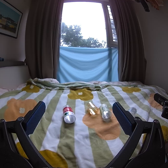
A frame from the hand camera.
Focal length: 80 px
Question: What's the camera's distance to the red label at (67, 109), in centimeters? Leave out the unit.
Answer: 44.4

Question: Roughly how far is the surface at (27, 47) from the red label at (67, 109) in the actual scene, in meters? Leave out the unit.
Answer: 1.218

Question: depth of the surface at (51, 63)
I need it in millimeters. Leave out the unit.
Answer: 1063

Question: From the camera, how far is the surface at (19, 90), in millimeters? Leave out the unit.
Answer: 596

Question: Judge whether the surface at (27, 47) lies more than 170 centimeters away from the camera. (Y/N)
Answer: N

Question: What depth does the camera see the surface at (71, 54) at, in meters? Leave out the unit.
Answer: 1.252

